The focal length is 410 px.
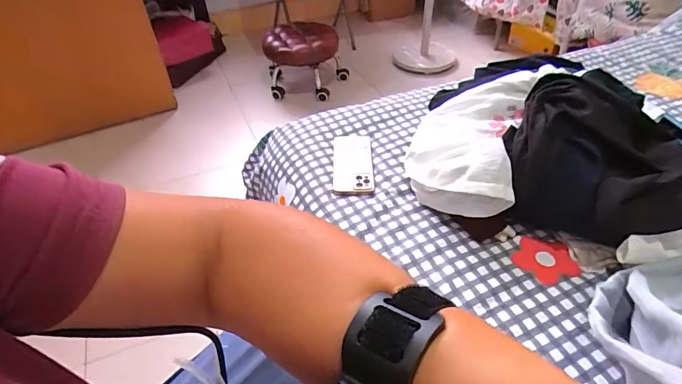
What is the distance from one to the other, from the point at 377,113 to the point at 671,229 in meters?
0.540

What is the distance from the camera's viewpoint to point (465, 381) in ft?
0.506

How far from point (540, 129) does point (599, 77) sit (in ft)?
0.798

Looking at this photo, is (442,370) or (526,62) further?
(526,62)

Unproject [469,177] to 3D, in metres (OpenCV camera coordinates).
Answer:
(0.191, -0.021, 0.615)

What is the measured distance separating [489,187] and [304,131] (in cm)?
41.0

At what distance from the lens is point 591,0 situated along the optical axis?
4.888 ft

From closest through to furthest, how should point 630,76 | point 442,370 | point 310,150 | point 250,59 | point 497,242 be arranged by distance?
point 442,370
point 497,242
point 310,150
point 630,76
point 250,59

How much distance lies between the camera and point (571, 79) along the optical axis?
67.7 cm

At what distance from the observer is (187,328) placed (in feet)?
0.850

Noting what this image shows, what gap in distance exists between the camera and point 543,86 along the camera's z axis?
0.659m

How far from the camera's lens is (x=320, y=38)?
5.209ft

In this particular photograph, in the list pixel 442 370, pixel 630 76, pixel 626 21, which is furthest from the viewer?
pixel 626 21

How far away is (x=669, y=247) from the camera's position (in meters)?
0.581

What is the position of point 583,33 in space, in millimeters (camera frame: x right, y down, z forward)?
(889, -583, 1519)

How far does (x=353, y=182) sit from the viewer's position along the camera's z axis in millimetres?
753

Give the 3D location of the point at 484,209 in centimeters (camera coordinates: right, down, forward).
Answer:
(21.2, 2.6, 61.4)

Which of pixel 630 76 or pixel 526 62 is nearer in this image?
pixel 526 62

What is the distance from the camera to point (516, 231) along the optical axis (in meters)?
0.649

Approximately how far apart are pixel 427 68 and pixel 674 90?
1113 mm

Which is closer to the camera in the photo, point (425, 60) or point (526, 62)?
point (526, 62)

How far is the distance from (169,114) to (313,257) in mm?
1802

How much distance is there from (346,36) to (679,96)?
1485 millimetres
